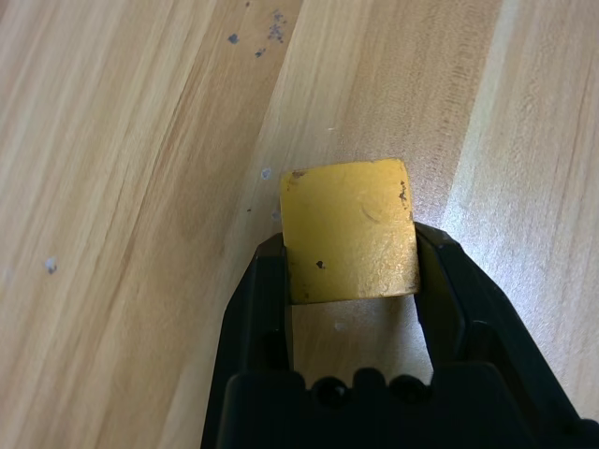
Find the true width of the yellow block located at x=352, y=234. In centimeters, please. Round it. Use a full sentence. The span of the yellow block located at x=352, y=234 from edge to edge is 4 centimeters.
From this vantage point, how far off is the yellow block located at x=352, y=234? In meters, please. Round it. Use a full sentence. Along the camera's viewing axis, the yellow block located at x=352, y=234 is 0.11 meters out.
